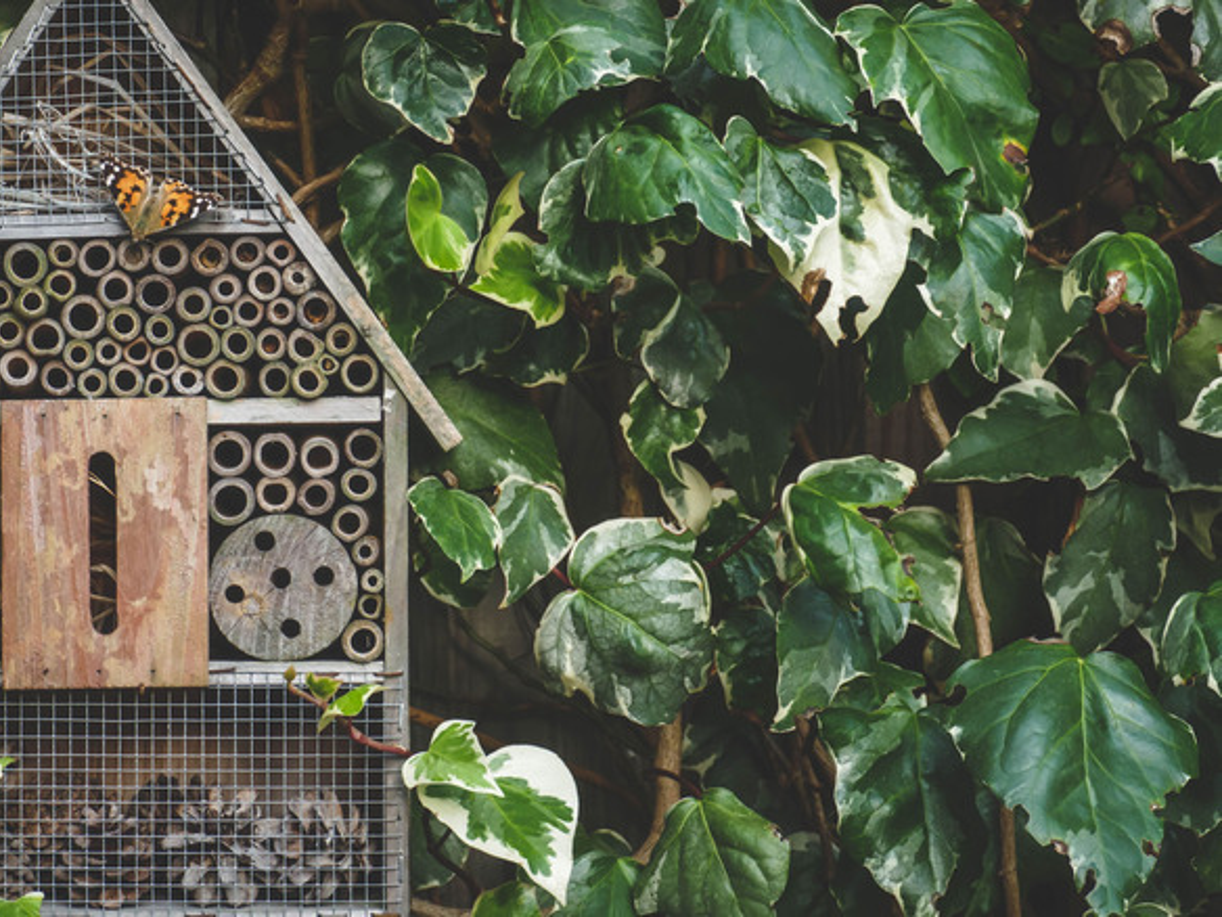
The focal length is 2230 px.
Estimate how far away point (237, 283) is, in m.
1.086
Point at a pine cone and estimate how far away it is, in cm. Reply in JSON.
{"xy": [220, 846], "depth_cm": 109.1}
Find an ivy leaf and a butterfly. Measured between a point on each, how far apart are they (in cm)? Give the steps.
Ivy leaf: at (630, 622), depth: about 114.1 cm
Butterfly: at (153, 197), depth: about 106.6 cm
Difference in the image plane: about 31.4 cm
Depth difference = 114.1 - 106.6 = 7.5 cm
Distance = sqrt(difference in the image plane^2 + depth difference^2) = sqrt(31.4^2 + 7.5^2) = 32.3 cm
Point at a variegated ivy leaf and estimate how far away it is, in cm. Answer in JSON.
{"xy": [852, 239], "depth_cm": 111.7}
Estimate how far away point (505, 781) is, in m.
1.087
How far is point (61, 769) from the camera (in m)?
1.086
